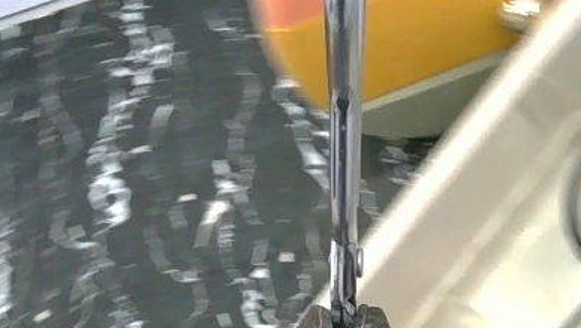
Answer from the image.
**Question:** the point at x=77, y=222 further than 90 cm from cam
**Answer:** No.

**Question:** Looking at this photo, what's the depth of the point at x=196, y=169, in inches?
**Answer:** Estimated at 19 in.

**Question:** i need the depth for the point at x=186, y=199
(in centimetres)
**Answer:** I'd say 48 cm.

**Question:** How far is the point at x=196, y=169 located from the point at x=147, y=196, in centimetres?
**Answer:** They're about 4 cm apart.

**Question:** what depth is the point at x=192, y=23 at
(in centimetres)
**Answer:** I'd estimate 54 cm.

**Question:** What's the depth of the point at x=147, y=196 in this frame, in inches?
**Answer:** It's about 19 in away.

